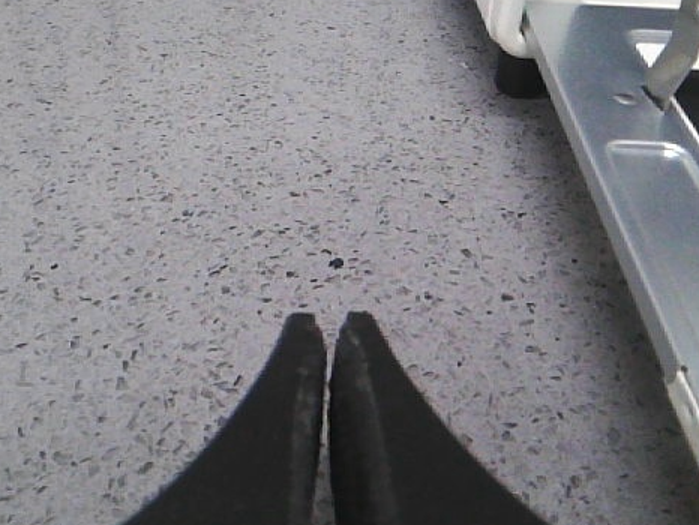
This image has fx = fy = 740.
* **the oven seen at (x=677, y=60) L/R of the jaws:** right
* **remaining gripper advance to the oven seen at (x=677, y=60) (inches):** 3.8
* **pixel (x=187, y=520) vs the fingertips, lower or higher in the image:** lower
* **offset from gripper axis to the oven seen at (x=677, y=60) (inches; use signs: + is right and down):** [3.7, -1.0]
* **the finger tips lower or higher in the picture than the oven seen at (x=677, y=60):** lower
